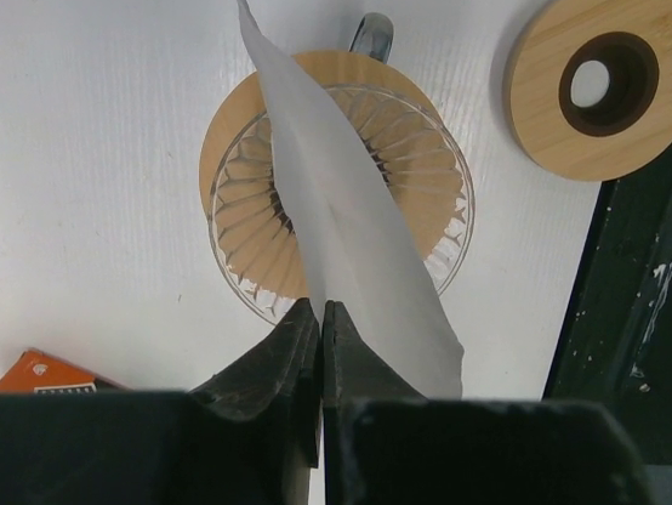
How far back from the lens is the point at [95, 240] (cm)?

~33.9 centimeters

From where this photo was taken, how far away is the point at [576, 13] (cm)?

~27.1 centimeters

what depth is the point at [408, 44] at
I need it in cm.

~29.7 centimeters

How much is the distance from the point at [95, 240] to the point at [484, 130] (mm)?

~283 millimeters

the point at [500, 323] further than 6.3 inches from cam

yep

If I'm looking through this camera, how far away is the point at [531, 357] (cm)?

~38.9 centimeters

